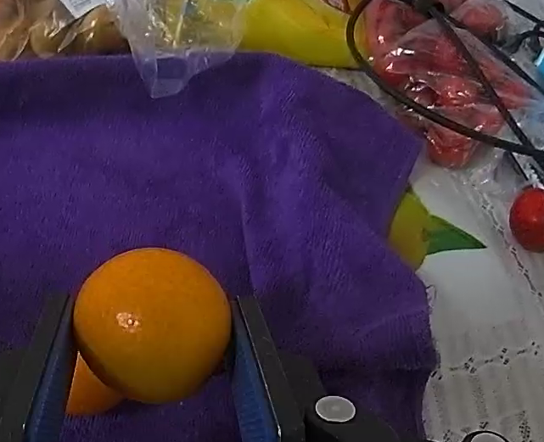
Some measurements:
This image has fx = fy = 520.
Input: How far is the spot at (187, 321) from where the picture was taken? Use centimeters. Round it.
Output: about 10 centimeters
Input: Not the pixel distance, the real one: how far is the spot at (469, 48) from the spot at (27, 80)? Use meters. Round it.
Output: about 0.23 meters
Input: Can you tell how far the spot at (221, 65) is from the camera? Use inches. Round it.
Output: about 9 inches
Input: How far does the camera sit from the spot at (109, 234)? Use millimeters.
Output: about 199 millimeters
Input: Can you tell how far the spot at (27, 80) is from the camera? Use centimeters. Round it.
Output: about 22 centimeters
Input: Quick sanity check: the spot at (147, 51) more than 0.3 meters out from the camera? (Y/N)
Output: N
